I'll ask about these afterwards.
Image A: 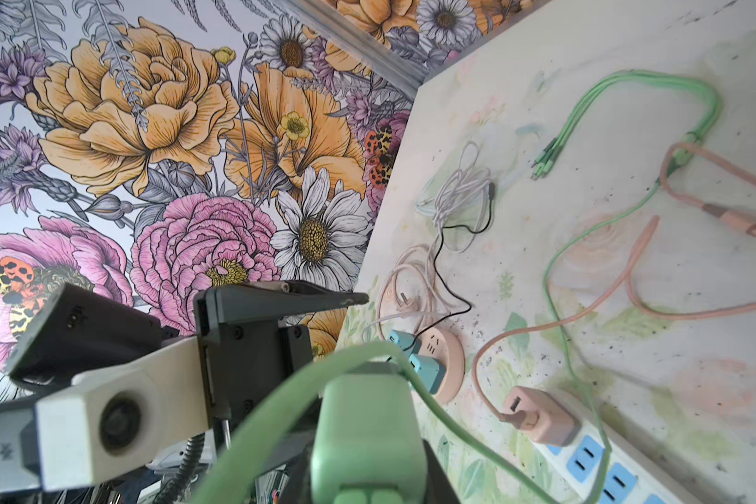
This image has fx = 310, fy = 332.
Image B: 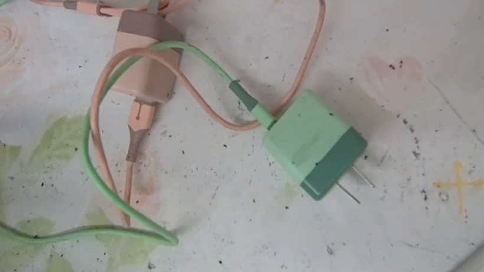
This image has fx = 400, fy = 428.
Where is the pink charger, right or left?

left

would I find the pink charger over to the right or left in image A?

right

